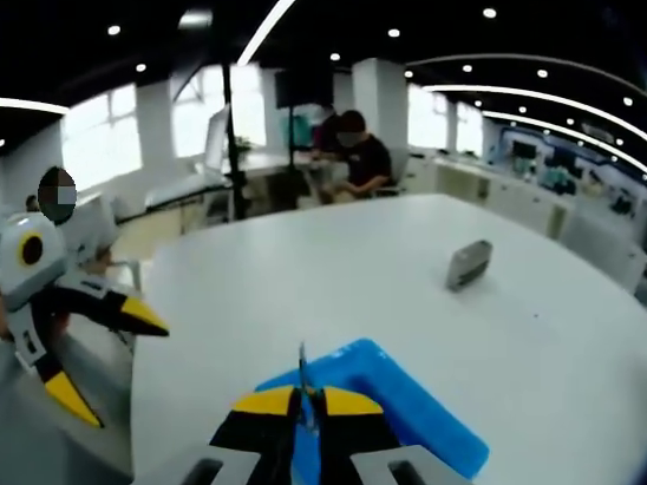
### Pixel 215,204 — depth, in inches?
Roughly 80.4 in

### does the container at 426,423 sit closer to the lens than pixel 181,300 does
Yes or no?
Yes

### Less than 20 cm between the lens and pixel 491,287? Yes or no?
No

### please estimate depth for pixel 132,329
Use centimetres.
Roughly 15.3 cm

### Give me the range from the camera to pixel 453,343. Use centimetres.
Roughly 28.0 cm

